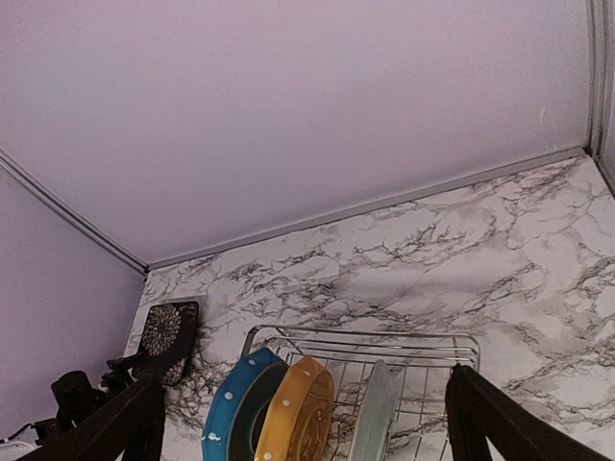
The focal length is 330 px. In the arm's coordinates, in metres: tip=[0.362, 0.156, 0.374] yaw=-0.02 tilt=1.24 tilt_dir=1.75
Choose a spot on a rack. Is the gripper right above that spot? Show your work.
Rack: at (421, 359)
Where the gripper would land: (445, 436)
Error right in the image ≈ -0.016 m
Error up in the image ≈ 0.113 m
Image right, in the arm's axes = (cos(yaw), sin(yaw)) = (cos(-0.02), sin(-0.02)) = (1.000, -0.020)
Image up, in the arm's axes = (-sin(yaw), cos(yaw)) = (0.020, 1.000)
Move = error right × image right + error up × image up = -0.016 × (1.000, -0.020) + 0.113 × (0.020, 1.000) = (-0.014, 0.113) m
Target = tip + move = (0.362, 0.156) + (-0.014, 0.113) = (0.348, 0.269) m
Distance to move = √((-0.014)² + 0.113²) = 0.114 m
Lined up (within 0.02 m)? 0.114 ≥ 0.02, so no
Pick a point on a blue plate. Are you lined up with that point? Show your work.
Blue plate: at (240, 403)
Where the gripper would land: (445, 436)
Error right in the image ≈ -0.174 m
Error up in the image ≈ 0.043 m
Image right, in the arm's axes = (cos(yaw), sin(yaw)) = (cos(-0.02), sin(-0.02)) = (1.000, -0.020)
Image up, in the arm's axes = (-sin(yaw), cos(yaw)) = (0.020, 1.000)
Move = error right × image right + error up × image up = -0.174 × (1.000, -0.020) + 0.043 × (0.020, 1.000) = (-0.173, 0.046) m
Target = tip + move = (0.362, 0.156) + (-0.173, 0.046) = (0.189, 0.202) m
Distance to move = √((-0.173)² + 0.046²) = 0.179 m
Lined up (within 0.02 m)? 0.179 ≥ 0.02, so no
